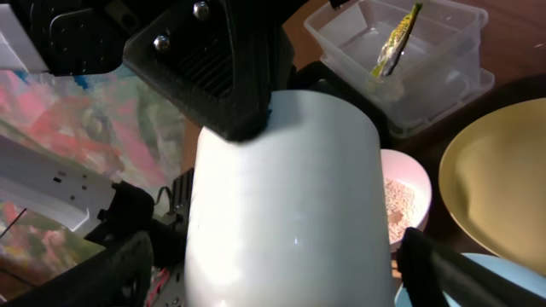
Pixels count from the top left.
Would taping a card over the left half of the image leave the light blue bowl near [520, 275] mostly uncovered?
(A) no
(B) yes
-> (B) yes
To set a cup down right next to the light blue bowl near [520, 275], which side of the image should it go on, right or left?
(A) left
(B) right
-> (B) right
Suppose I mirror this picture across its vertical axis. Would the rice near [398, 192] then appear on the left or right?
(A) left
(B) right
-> (A) left
